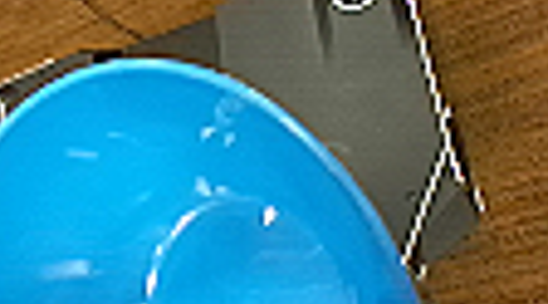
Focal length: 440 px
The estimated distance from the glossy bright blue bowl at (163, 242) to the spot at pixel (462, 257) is 48.1 centimeters.
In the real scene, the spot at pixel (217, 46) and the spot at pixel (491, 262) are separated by 47.0 centimeters, point to point.
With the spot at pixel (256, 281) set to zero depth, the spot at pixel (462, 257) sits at 38.6 centimeters.
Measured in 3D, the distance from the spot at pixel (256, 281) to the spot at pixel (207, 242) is 2.8 centimeters.
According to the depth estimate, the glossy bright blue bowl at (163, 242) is 20.2 centimeters from the camera.
